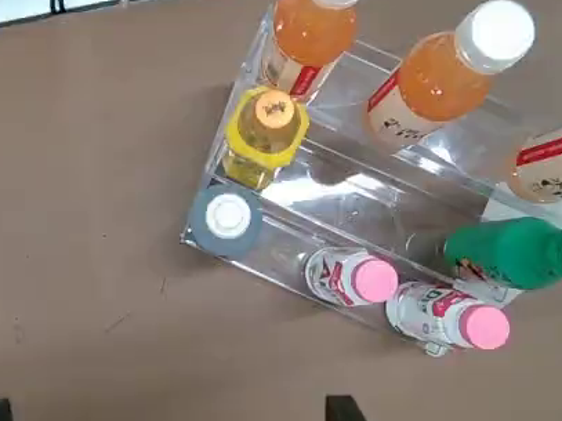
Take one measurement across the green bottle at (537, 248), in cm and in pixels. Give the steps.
Real size ≈ 5.9 cm
Endpoints: (537, 218), (537, 287)
Size in pixels = 287 − 218 = 69 px
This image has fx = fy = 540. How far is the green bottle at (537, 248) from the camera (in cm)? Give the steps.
Distance from the camera = focal length × real size ÷ size in pixels = 540 × 5.9 ÷ 69 = 46.2 cm
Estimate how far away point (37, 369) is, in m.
0.68
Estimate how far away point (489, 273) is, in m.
0.50
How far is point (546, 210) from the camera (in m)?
0.48
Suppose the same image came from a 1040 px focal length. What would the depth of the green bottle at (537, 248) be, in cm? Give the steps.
Distance from the camera = focal length × real size ÷ size in pixels = 1040 × 5.9 ÷ 69 = 88.9 cm
